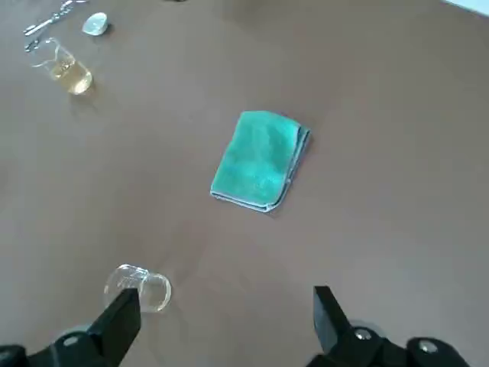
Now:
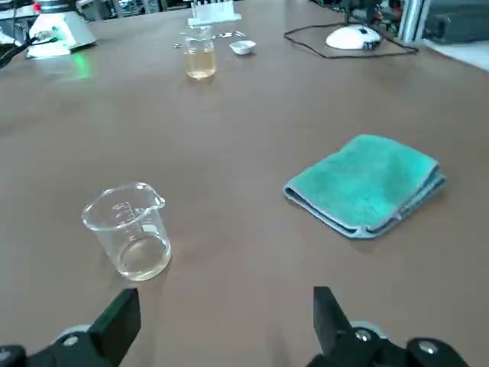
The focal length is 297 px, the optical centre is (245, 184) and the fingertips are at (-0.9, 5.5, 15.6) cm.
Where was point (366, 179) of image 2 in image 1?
[259, 158]
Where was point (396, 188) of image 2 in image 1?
[280, 158]
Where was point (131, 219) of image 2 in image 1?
[130, 278]
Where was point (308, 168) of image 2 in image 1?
[219, 166]
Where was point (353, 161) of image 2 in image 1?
[246, 145]
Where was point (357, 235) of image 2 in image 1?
[268, 209]
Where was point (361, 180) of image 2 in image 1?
[257, 161]
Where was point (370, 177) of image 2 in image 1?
[261, 154]
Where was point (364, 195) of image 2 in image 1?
[262, 173]
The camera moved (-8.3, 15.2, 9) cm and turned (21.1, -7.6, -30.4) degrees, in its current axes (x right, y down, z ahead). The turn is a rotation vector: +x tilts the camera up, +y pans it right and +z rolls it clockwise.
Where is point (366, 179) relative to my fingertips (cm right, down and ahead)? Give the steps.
Same point in image 1: (259, 158)
Lens distortion: small
Corrected for the turn = (259, 158) rotated by (-21.1, 7.6, 30.4) degrees = (281, 287)
Disparity in y = 287 − 179 = 108 px
Pixels from centre = 287 − 184 = 103 px
Depth = (focal length × move down − pixels from centre × move ahead) / disparity = (297 × 15.2 − 103 × 9) / 108 = (4514.4 − 927) / 108 = 3587.4 / 108 = 33.2 cm
Right of the camera = (x − centre x) × depth / focal length = (366 − 245) × 33.2 / 297 = 13.5 cm
Down from the camera = (y − centre y) × depth / focal length = (179 − 184) × 33.2 / 297 = -0.6 cm
From the fingertips = (right, down, depth) − fingertips = (13.5, -0.6, 33.2) − (-0.9, 5.5, 15.6) = (14.4, -6.1, 17.6) cm
Between the fingers? no
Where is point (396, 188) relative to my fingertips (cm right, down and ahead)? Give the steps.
Same point in image 1: (280, 158)
Lens distortion: small
Corrected for the turn = (280, 158) rotated by (-21.1, 7.6, 30.4) degrees = (301, 300)
Disparity in y = 300 − 188 = 112 px
Pixels from centre = 300 − 184 = 116 px
Depth = (focal length × move down − pixels from centre × move ahead) / disparity = (297 × 15.2 − 116 × 9) / 112 = (4514.4 − 1044) / 112 = 3470.4 / 112 = 31.0 cm
Right of the camera = (x − centre x) × depth / focal length = (396 − 245) × 31.0 / 297 = 15.8 cm
Down from the camera = (y − centre y) × depth / focal length = (188 − 184) × 31.0 / 297 = 0.4 cm
From the fingertips = (right, down, depth) − fingertips = (15.8, 0.4, 31.0) − (-0.9, 5.5, 15.6) = (16.7, -5.1, 15.4) cm
Between the fingers? no
